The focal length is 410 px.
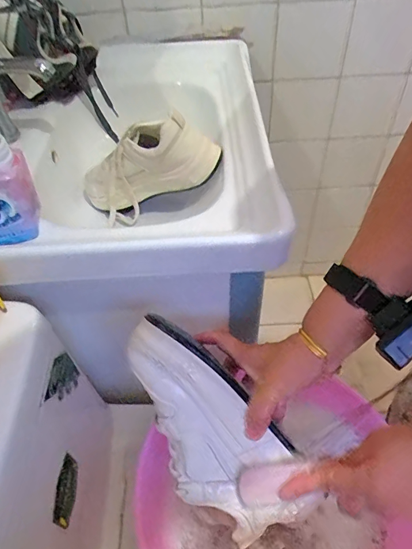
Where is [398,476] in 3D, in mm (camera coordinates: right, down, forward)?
(157, 164, 332)

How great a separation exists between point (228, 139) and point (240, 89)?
0.135 meters

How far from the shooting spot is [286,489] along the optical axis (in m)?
0.381

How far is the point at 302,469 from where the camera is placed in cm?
38.5

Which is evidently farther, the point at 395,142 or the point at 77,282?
the point at 395,142

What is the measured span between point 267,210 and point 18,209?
308 mm

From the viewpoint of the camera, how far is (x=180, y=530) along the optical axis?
48.4cm

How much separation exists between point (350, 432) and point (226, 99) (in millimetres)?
588

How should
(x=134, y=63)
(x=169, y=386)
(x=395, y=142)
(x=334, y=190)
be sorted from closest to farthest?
(x=169, y=386) → (x=134, y=63) → (x=395, y=142) → (x=334, y=190)

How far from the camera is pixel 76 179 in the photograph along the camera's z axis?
0.809 meters

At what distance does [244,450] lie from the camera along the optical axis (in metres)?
0.395

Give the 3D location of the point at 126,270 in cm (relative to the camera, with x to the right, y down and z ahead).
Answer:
(-9.6, -0.5, 49.3)

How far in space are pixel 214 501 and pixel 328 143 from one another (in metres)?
0.959

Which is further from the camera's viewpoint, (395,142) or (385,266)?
(395,142)

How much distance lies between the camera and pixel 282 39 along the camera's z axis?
860mm

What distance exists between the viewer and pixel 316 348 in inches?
15.71

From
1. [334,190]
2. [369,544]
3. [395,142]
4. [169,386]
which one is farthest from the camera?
[334,190]

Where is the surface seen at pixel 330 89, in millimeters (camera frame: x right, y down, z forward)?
(295, -437, 963)

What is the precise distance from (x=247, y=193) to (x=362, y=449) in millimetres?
339

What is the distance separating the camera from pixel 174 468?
0.400m

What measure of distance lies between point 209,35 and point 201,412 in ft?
2.708

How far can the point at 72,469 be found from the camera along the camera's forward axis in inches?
19.89
